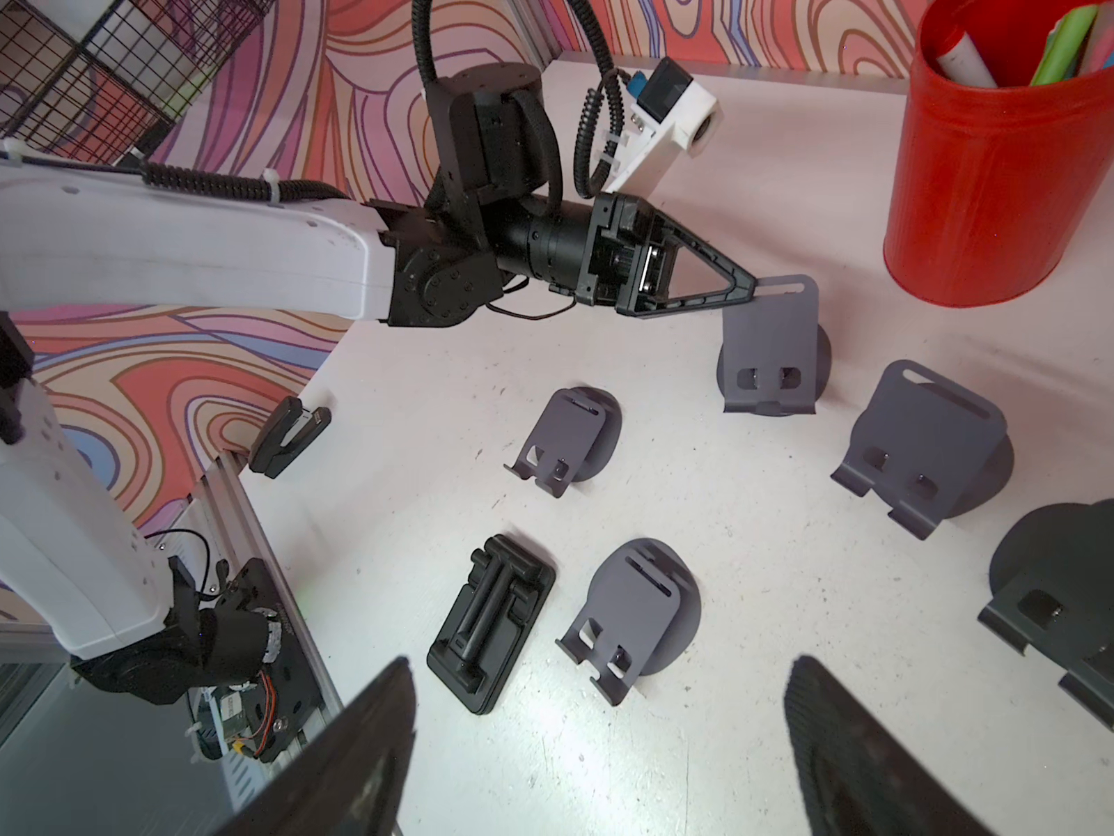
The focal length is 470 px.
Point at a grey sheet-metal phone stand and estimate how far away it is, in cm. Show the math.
Pixel: (635, 625)
Endpoints: (579, 663), (686, 567)
Size in the image = sqrt((686 - 579)**2 + (663 - 567)**2) = 144 px
Physical size ~ 9.8 cm
Distance = focal length * physical size / size in the image = 470 * 9.8 / 144 = 32.0 cm
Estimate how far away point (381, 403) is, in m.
0.559
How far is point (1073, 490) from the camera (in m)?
0.271
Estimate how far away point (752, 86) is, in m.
0.507
